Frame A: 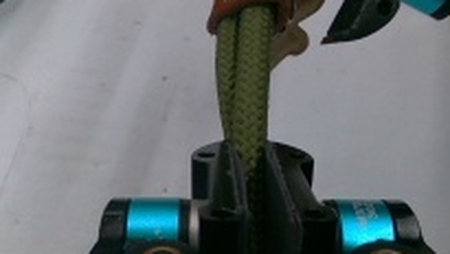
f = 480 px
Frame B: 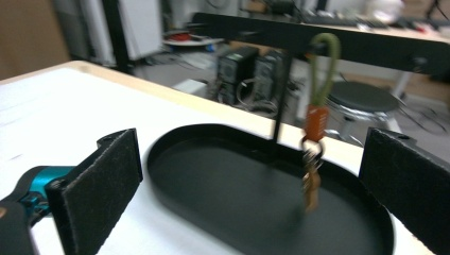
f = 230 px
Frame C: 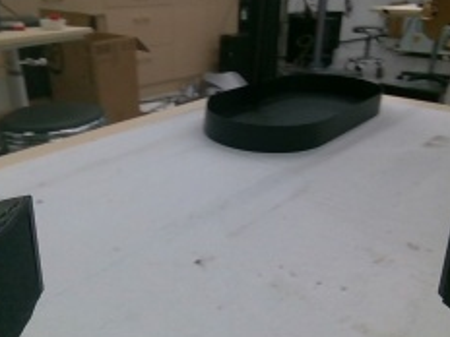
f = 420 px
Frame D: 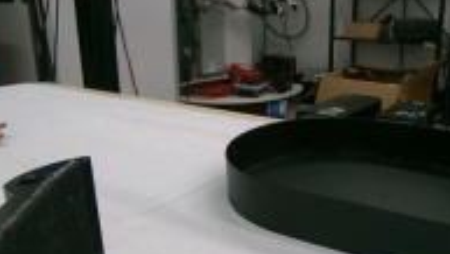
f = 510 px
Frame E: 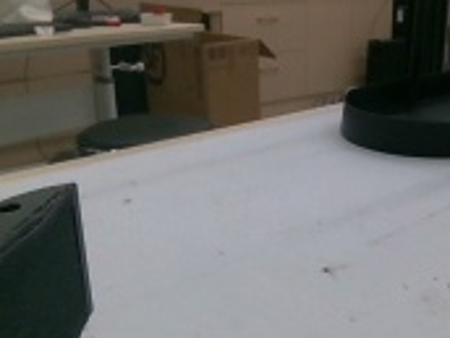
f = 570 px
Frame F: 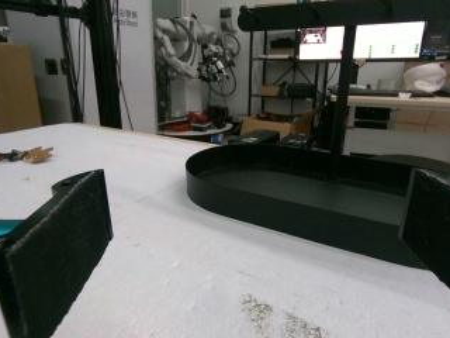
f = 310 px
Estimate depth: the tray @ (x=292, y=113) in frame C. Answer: 581 mm
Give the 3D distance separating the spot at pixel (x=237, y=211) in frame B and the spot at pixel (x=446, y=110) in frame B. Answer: 2579 mm
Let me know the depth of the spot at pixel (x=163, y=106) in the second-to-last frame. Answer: 2595 mm
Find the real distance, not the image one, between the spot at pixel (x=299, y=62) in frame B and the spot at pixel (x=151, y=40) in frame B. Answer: 1624 mm
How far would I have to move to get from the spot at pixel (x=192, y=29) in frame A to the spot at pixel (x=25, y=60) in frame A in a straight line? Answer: 101 mm
